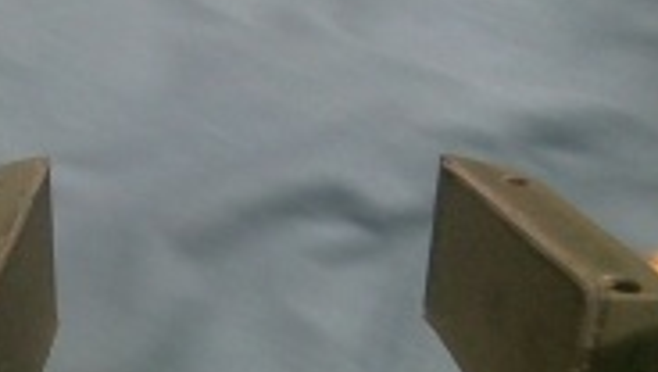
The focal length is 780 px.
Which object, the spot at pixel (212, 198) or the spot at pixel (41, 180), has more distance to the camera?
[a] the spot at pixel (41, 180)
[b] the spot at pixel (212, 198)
b
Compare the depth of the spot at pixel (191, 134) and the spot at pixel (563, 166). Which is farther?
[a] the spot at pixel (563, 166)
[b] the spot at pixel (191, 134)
a
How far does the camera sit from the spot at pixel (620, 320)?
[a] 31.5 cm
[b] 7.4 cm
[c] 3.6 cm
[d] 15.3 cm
b
